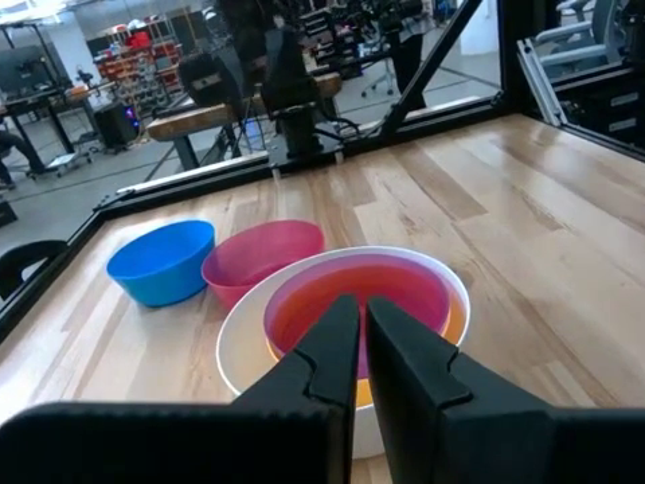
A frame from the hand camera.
Between the spot at column 180, row 350 and the yellow bowl located at column 460, row 319, the greater distance from the camera belongs to the spot at column 180, row 350.
In camera coordinates, the spot at column 389, row 276 has a depth of 0.31 m.
From where the picture was taken, the spot at column 67, row 39 is about 3.78 m away.
Of the spot at column 35, row 54 and the spot at column 513, row 367, the one in front from the camera's view is the spot at column 513, row 367.
In this image, the depth of the spot at column 126, row 101 is roughly 3.82 m.
The distance from the camera to the spot at column 16, row 157 is 3.97 m.
The estimated distance from the yellow bowl located at column 460, row 319 to the spot at column 35, row 54 is 4.68 m.
